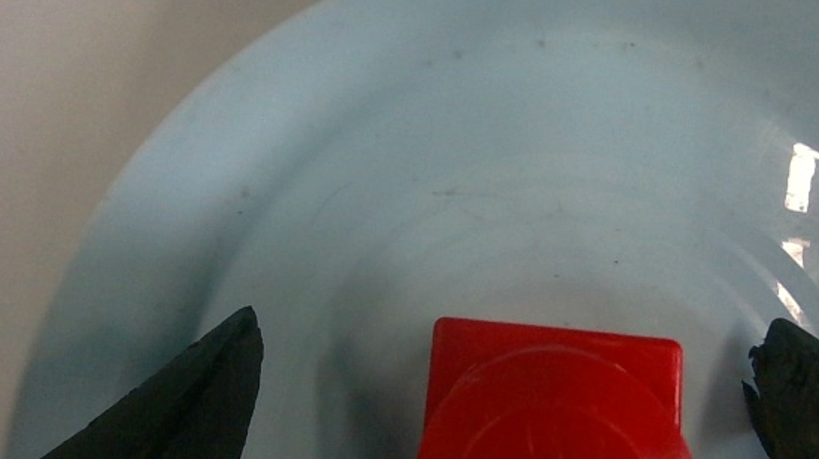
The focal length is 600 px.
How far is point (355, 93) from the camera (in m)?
0.118
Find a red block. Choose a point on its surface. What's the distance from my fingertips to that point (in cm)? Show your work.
Where the fingertips would meet: pixel (511, 329), depth ≈ 10.1 cm
Red block: pixel (557, 437), depth ≈ 6.9 cm
Ahead = object depth − fingertip depth = 6.9 − 10.1 = -3.2 cm
Right of the fingertips ≈ 0.2 cm
Down from the fingertips ≈ 0.5 cm
Straight-line distance = √(ahead² + right² + down²) = √((-3.2)² + 0.2² + 0.5²) = 3.2 cm
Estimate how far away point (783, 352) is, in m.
0.091
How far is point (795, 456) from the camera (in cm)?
8.7
